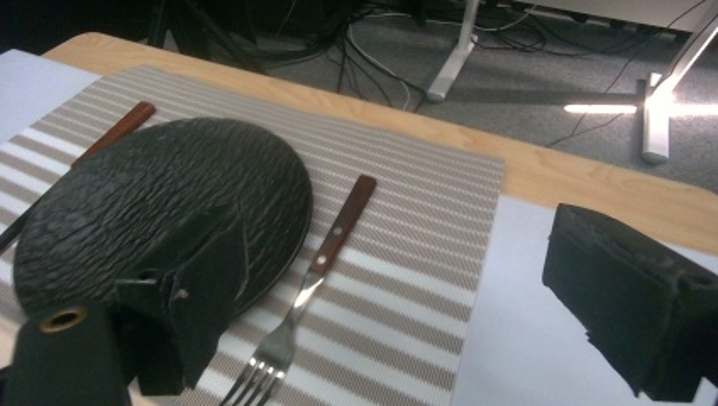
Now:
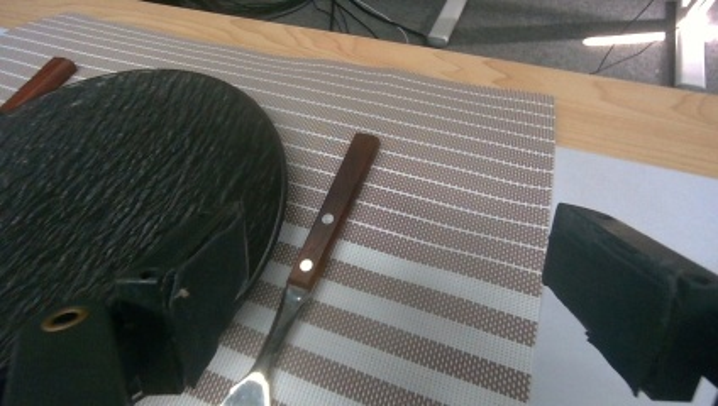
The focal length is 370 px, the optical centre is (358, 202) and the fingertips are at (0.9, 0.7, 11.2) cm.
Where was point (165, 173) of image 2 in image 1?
[223, 192]
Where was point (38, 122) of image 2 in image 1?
[134, 150]
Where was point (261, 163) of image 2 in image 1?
[294, 190]
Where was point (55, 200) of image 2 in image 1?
[144, 205]
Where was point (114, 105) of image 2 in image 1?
[189, 141]
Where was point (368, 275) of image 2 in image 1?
[364, 270]
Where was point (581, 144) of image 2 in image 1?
[521, 195]
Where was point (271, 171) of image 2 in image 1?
[301, 196]
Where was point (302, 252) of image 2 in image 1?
[319, 251]
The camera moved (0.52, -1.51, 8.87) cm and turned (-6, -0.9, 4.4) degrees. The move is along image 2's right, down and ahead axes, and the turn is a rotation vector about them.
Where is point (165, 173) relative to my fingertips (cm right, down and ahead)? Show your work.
Match in image 1: (223, 192)
Lens distortion: small
Corrected for the turn = (223, 192) rotated by (6, 0.9, -4.4) degrees = (227, 163)
Disparity in x = 227 - 165 = 62 px
Pixels from centre = 227 - 358 = -131 px
Depth = (focal length × move right - pixels from centre × move ahead) / disparity = (370 × 0.52 - (-131) × 8.87) / 62 = (192.4 - (-1161.97)) / 62 = 1354.37 / 62 = 21.8 cm
Right of the camera = (x - centre x) × depth / focal length = (165 - 358) × 21.8 / 370 = -11.4 cm
Down from the camera = (y - centre y) × depth / focal length = (173 - 202) × 21.8 / 370 = -1.7 cm
From the fingertips = (right, down, depth) - fingertips = (-11.4, -1.7, 21.8) - (0.9, 0.7, 11.2) = (-12.3, -2.4, 10.6) cm
Would closing now pinch that exact spot? no
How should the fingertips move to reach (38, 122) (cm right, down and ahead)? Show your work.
Match in image 1: (134, 150)
Lens distortion: small
Corrected for the turn = (134, 150) rotated by (6, 0.9, -4.4) degrees = (133, 128)
Disparity in x = 133 - 38 = 95 px
Pixels from centre = 133 - 358 = -225 px
Depth = (focal length × move right - pixels from centre × move ahead) / disparity = (370 × 0.52 - (-225) × 8.87) / 95 = (192.4 - (-1995.75)) / 95 = 2188.15 / 95 = 23.0 cm
Right of the camera ≈ -20.1 cm
Down from the camera ≈ -5.1 cm
From the fingertips = (right, down, depth) - fingertips = (-20.1, -5.1, 23.0) - (0.9, 0.7, 11.2) = (-21.0, -5.8, 11.8) cm
Would closing now pinch that exact spot? no
